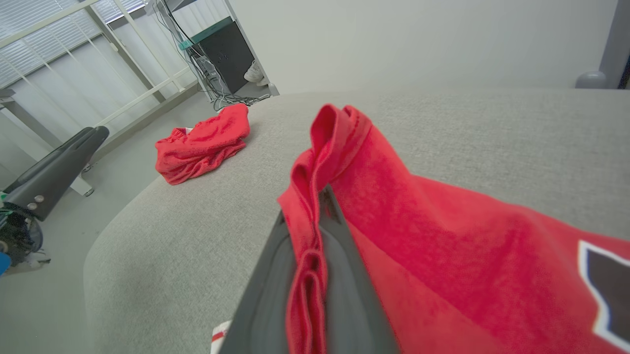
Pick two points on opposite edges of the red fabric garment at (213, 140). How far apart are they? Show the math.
Actual size: about 15.1 cm
Endpoints: (155, 165), (249, 126)
Size in pixels = sqrt((249 - 155)^2 + (165 - 126)^2) = 102 px
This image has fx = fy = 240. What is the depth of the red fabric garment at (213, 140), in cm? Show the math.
Distance = focal length * actual size / size in pixels = 240 * 15.1 / 102 = 35.5 cm
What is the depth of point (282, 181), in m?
0.27
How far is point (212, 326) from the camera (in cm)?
17.7
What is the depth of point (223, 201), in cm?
28.7
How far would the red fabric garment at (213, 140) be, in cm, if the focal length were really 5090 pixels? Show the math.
Distance = focal length * actual size / size in pixels = 5090 * 15.1 / 102 = 753.5 cm
